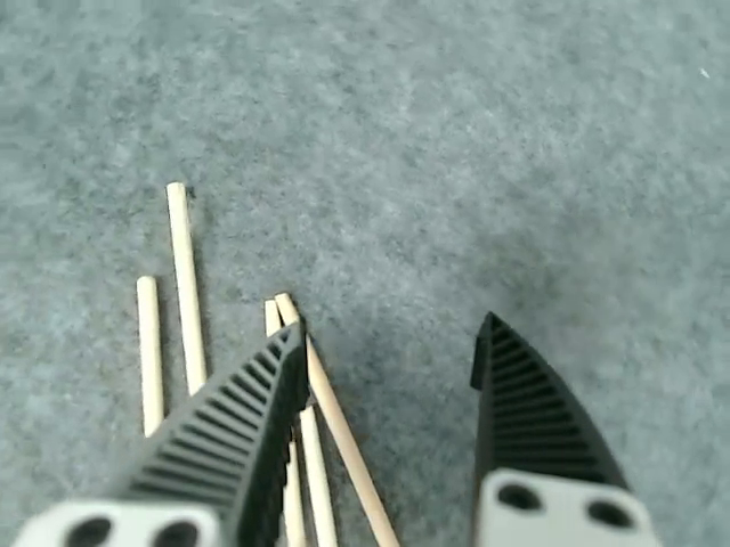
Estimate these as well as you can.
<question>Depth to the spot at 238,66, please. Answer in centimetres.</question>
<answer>18.6 cm</answer>
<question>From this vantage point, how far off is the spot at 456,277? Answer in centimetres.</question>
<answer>18.1 cm</answer>
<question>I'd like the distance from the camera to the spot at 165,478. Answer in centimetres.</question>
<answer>8.2 cm</answer>
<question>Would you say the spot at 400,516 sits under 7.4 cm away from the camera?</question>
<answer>no</answer>
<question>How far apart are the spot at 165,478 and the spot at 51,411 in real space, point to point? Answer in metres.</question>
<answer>0.096 m</answer>
